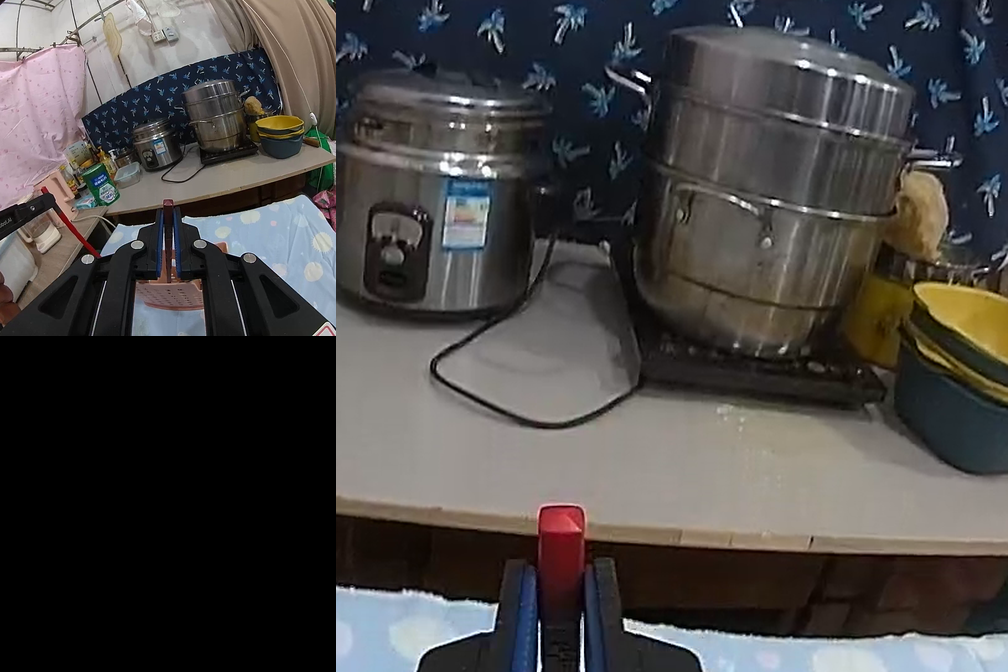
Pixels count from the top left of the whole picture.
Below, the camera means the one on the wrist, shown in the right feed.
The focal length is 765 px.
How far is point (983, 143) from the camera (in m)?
0.927
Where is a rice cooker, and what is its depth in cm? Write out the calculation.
Pixel: (434, 199)
Endpoints: (425, 319), (441, 74)
Size in pixels = √((441 - 425)² + (319 - 74)²) = 246 px
Actual size ≈ 26.1 cm
Distance = focal length · actual size / size in pixels = 765 · 26.1 / 246 = 81.2 cm
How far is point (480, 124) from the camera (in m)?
0.749
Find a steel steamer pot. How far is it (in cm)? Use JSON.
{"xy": [769, 199], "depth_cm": 67.2}
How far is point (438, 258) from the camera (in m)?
0.781
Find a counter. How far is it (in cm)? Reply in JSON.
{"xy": [360, 446], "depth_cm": 61.6}
